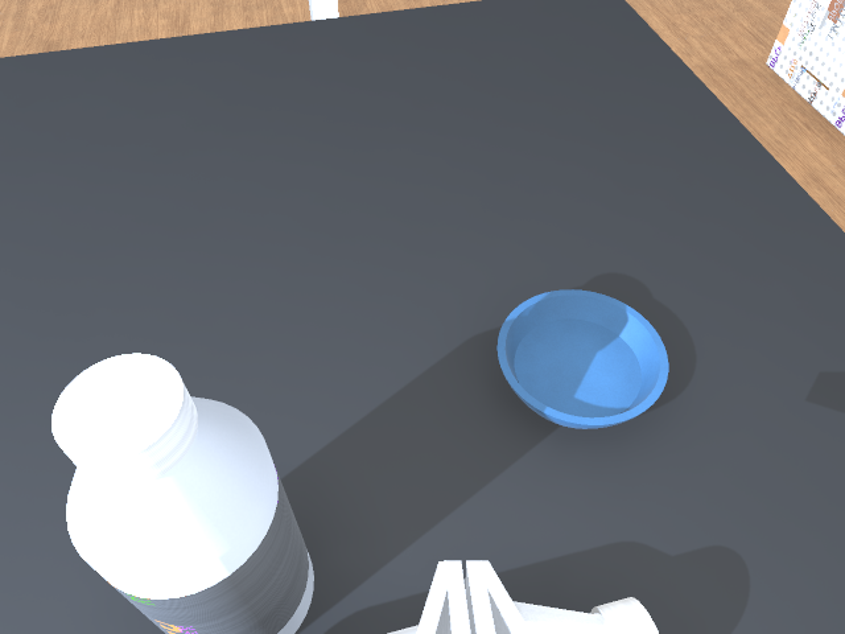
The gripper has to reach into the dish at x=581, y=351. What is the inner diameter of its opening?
71 millimetres

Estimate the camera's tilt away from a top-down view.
40°

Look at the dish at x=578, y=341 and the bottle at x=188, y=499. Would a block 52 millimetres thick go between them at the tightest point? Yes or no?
Yes

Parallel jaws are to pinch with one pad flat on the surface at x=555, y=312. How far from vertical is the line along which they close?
63°

